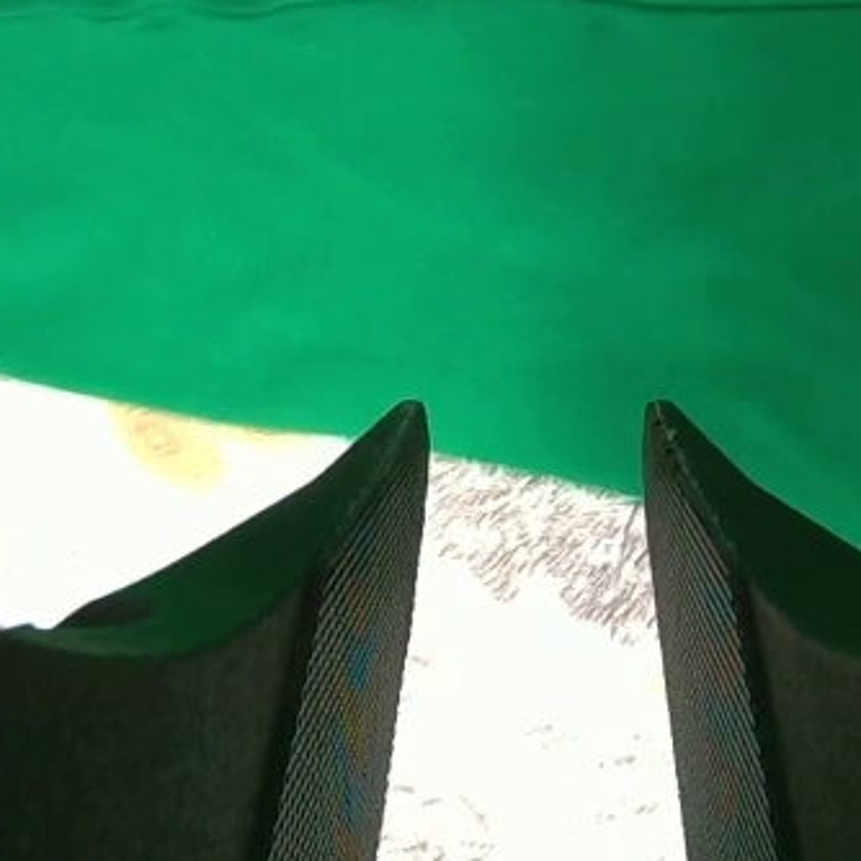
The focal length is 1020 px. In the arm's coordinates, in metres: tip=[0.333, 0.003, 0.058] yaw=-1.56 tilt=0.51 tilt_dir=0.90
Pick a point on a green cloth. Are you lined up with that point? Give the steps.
Green cloth: pixel (836, 58)
Spot straight below the gripper: (634, 274)
Gap right in the picture ≈ 0.029 m
Gap up in the picture ≈ 0.046 m
Picture right, in the arm's axes = (cos(yaw), sin(yaw)) = (cos(-1.56), sin(-1.56)) = (0.011, -1.000)
Picture up, in the arm's axes = (-sin(yaw), cos(yaw)) = (1.000, 0.011)
Move = gap right · picture right + gap up · picture up = 0.029 · (0.011, -1.000) + 0.046 · (1.000, 0.011) = (0.046, -0.028) m
New position = tip + move = (0.333, 0.003) + (0.046, -0.028) = (0.379, -0.025) m
Length of the move = √(0.046² + (-0.028)²) = 0.054 m
Lined up (within 0.02 m)? 0.054 ≥ 0.02, so no
